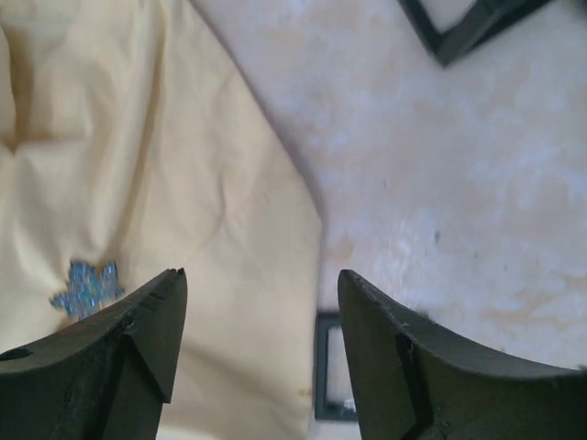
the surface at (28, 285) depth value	22 cm
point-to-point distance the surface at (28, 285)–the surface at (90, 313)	4 cm
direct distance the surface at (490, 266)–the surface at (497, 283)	1 cm
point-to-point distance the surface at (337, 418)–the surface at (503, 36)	25 cm
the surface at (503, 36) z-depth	23 cm
